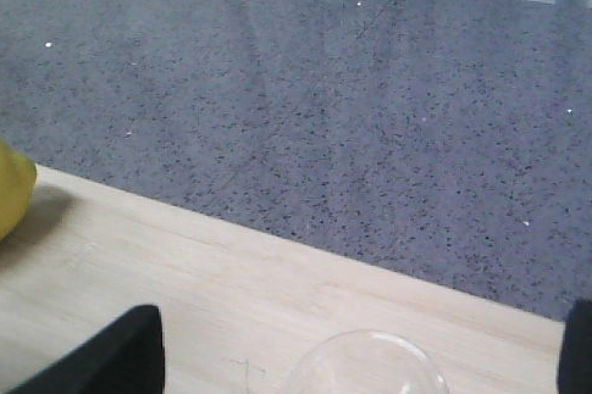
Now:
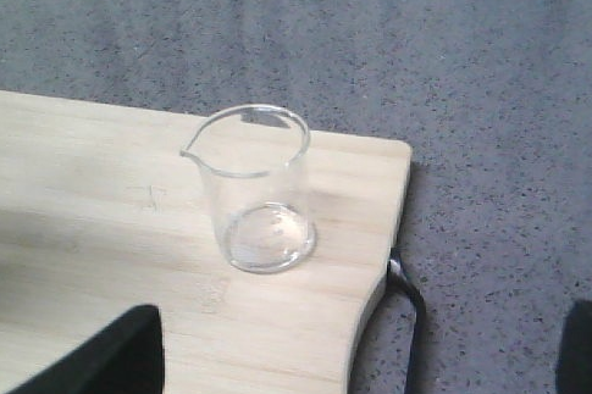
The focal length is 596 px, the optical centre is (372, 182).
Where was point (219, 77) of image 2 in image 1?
[350, 175]
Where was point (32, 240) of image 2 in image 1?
out of view
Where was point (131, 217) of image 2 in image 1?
out of view
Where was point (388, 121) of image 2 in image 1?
[557, 269]
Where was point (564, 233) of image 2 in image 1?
out of view
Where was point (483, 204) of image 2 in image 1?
out of view
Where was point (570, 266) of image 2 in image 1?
out of view
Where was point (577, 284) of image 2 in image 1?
out of view
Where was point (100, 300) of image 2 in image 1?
out of view
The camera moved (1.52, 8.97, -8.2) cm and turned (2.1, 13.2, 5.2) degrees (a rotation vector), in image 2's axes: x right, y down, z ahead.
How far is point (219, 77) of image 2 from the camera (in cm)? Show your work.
Same point in image 1: (350, 175)
Lens distortion: small
With the camera's turn undone = (350, 175) rotated by (-2.1, -13.2, -5.2) degrees = (209, 206)
Disparity in y = 206 - 77 = 129 px
Pixels from centre = 206 - 182 = 24 px
Depth = (focal length · move down - pixels from centre · move ahead) / disparity = (596 · 8.97 - 24 · (-8.2)) / 129 = (5346.12 - (-196.8)) / 129 = 5542.92 / 129 = 43.0 cm
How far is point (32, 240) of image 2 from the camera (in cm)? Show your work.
Same point in image 1: out of view, so can't triangulate
Depth by eye ≈ 28.6 cm
